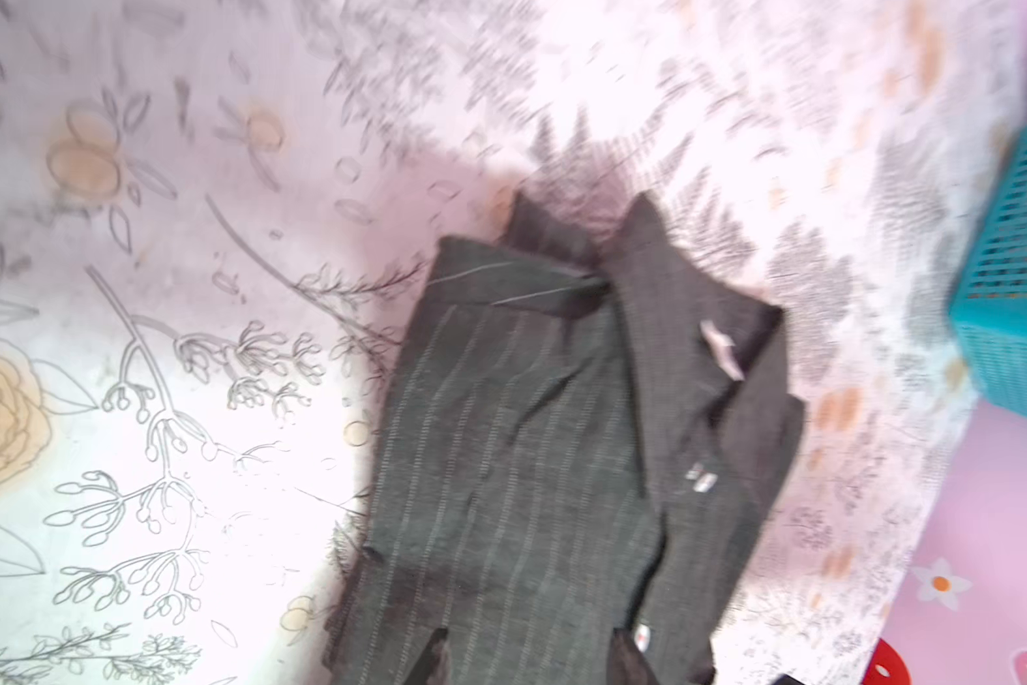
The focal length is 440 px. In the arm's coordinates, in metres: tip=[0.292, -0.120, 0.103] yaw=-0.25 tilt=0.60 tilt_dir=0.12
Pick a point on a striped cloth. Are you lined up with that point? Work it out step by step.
Striped cloth: at (535, 466)
Where the gripper would land, going straight down: (414, 508)
Offset right in the picture ~ 0.043 m
Offset up in the picture ~ 0.009 m
Picture right, in the arm's axes = (cos(yaw), sin(yaw)) = (cos(-0.25), sin(-0.25)) = (0.969, -0.247)
Picture up, in the arm's axes = (-sin(yaw), cos(yaw)) = (0.247, 0.969)
Move = offset right * picture right + offset up * picture up = 0.043 * (0.969, -0.247) + 0.009 * (0.247, 0.969) = (0.044, -0.002) m
New position = tip + move = (0.292, -0.120) + (0.044, -0.002) = (0.336, -0.122) m
Distance to move = sqrt(0.044**2 + (-0.002)**2) = 0.044 m
Lined up (within 0.02 m)? 0.044 >= 0.02, so no
